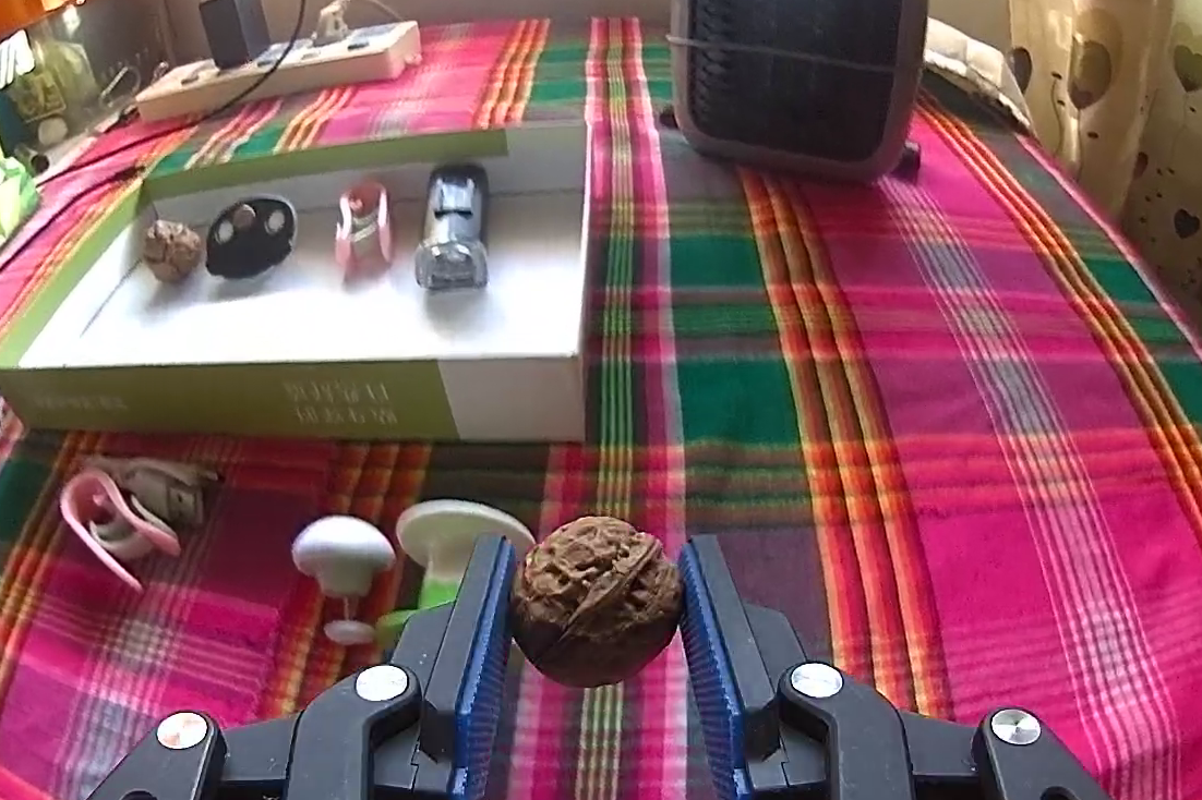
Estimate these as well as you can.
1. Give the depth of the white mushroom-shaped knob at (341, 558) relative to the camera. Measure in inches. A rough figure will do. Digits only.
6
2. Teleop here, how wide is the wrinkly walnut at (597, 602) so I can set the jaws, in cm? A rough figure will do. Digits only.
3
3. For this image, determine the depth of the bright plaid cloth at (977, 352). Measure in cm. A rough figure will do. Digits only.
22
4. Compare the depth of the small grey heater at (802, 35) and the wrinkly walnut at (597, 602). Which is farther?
small grey heater
